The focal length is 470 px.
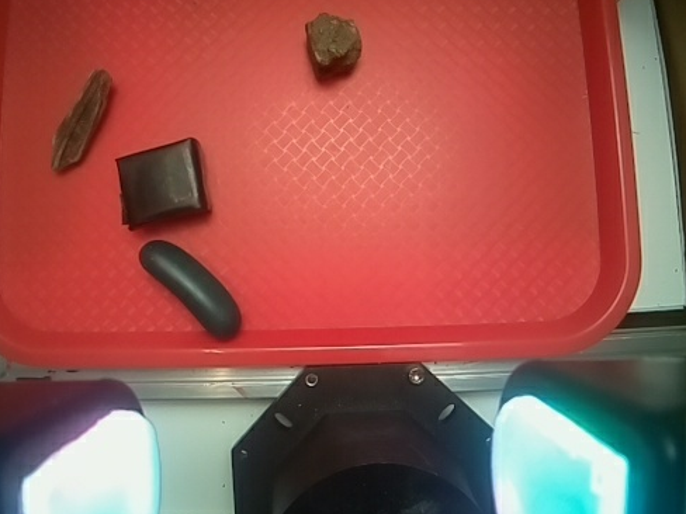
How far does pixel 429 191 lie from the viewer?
0.27 m

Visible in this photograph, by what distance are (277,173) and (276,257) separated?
4.9cm

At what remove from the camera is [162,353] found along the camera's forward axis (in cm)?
24.9

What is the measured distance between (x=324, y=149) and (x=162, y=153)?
92 mm

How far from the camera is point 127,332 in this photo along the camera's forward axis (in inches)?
10.32

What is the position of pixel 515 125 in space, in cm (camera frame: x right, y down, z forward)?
(10.3, -7.8, 27.6)

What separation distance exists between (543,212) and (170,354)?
8.96 inches

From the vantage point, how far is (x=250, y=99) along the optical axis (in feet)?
0.88

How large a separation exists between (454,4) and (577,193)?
0.14 metres

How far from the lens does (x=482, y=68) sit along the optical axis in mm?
276

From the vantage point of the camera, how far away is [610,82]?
0.27 metres

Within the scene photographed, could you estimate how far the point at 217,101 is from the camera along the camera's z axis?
0.27 metres

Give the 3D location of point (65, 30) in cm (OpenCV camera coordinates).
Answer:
(-17.3, -14.2, 26.5)

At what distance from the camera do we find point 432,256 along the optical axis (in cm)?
27.2

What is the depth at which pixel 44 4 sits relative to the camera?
26.4cm

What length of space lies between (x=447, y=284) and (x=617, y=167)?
0.393 feet

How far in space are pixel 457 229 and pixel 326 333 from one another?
0.316 ft

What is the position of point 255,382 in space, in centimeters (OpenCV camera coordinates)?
(-5.1, 7.3, 26.9)
